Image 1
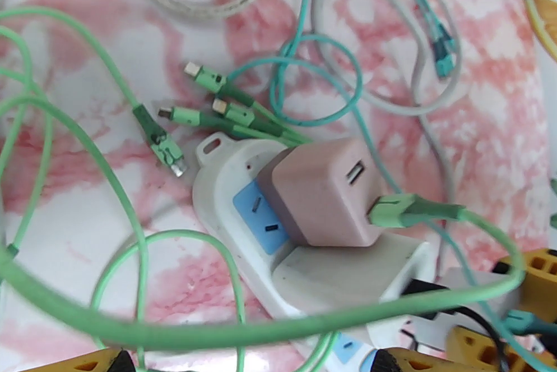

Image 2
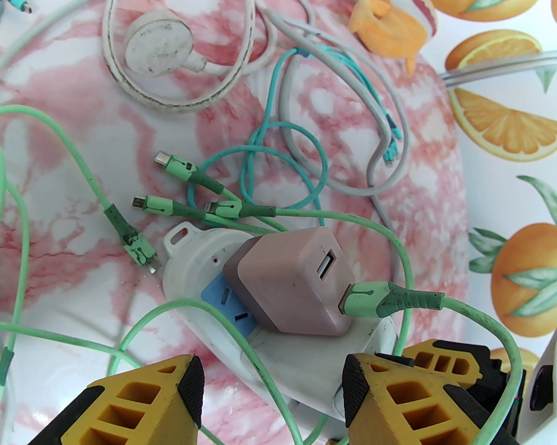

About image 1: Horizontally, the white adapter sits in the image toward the right.
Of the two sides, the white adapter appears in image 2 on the left.
